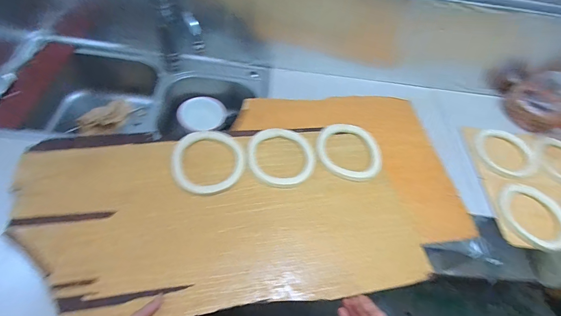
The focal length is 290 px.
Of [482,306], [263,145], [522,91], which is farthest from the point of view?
[482,306]

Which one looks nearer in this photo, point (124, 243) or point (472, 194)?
point (124, 243)

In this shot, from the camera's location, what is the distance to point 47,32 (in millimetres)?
997

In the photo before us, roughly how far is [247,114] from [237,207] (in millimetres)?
314

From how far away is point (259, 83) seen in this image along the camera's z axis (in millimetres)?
1007

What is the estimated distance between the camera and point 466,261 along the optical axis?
51.79 inches

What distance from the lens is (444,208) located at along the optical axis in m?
0.830

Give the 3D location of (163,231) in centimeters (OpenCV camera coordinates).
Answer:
(-25.4, 15.9, 63.8)

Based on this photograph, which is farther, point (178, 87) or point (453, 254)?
point (453, 254)

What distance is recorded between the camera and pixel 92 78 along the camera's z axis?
1.038 metres

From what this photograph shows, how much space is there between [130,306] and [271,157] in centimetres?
45.6

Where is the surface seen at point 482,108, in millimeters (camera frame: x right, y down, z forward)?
(766, -187, 1112)

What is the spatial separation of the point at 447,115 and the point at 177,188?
3.176 feet

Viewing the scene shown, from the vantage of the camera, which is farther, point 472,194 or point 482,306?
point 482,306

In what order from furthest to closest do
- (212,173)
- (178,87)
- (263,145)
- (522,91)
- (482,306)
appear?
1. (482,306)
2. (522,91)
3. (178,87)
4. (263,145)
5. (212,173)

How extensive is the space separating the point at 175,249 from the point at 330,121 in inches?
22.71

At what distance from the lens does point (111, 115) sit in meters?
1.069

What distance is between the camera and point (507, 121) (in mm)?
1058

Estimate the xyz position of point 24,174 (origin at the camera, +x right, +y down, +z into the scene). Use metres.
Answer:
(-0.555, 0.036, 0.637)

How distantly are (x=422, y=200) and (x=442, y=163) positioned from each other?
0.155 meters

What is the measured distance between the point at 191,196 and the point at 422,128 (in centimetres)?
76.0

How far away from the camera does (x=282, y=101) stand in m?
0.923

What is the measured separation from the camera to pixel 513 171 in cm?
92.7
